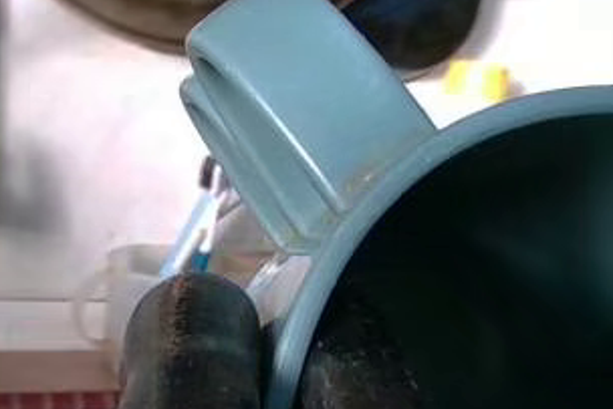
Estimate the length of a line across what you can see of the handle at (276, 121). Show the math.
Real size ≈ 2.2 cm
Endpoints: (221, 163), (372, 50)
Apparent size = √((372 - 221)² + (163 - 50)²) = 189 px
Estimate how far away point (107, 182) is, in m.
0.534
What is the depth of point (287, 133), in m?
0.085
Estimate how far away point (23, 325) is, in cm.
55.0
